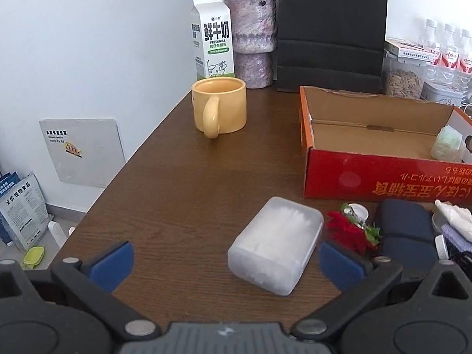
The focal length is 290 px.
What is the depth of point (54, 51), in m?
0.872
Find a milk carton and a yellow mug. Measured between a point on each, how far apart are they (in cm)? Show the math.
Milk carton: pixel (212, 30), depth ≈ 58.5 cm
Yellow mug: pixel (218, 99), depth ≈ 46.3 cm
Gap in the image plane ≈ 19.1 cm
Depth gap = 58.5 - 46.3 = 12.2 cm
Straight-line distance = sqrt(gap in the image plane^2 + depth gap^2) = sqrt(19.1^2 + 12.2^2) = 22.7 cm
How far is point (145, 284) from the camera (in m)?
0.261
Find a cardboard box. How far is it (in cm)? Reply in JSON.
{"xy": [383, 137], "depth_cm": 47.5}
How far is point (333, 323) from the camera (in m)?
0.060
